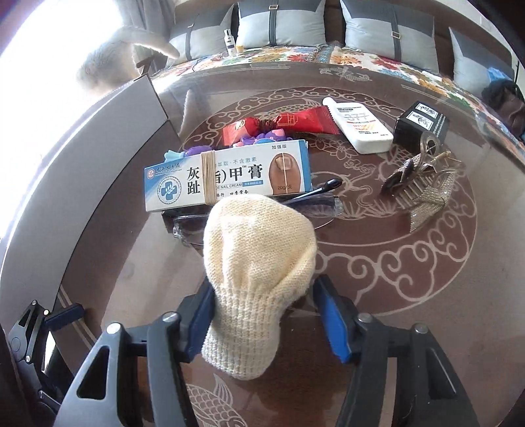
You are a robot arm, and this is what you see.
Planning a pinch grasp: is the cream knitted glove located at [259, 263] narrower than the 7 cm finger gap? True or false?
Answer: True
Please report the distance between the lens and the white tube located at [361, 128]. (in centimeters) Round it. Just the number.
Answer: 18
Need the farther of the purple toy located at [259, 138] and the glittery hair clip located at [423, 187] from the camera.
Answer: purple toy
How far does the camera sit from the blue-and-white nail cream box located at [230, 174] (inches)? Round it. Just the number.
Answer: 6
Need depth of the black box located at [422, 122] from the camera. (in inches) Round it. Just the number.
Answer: 6
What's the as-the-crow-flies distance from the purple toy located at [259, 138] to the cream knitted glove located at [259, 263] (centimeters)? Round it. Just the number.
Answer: 13
